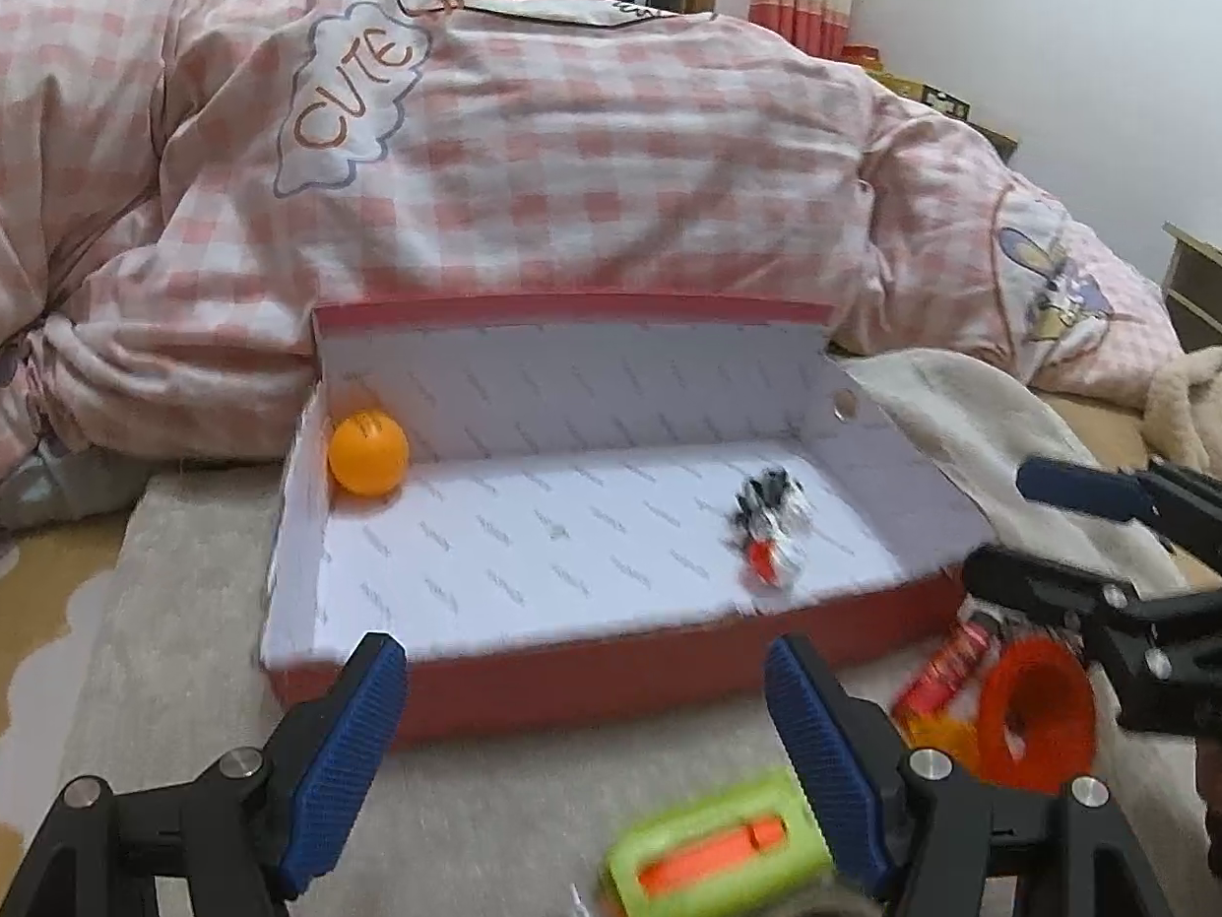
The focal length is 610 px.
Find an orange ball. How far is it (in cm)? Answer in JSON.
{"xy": [370, 453], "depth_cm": 26.5}
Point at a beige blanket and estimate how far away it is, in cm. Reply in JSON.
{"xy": [474, 839], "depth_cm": 15.9}
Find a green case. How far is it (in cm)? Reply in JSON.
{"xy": [786, 867], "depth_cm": 14.3}
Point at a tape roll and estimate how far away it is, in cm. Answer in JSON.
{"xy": [1038, 692], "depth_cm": 18.3}
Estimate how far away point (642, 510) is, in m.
0.291
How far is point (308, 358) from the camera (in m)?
0.260
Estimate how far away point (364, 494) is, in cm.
27.3
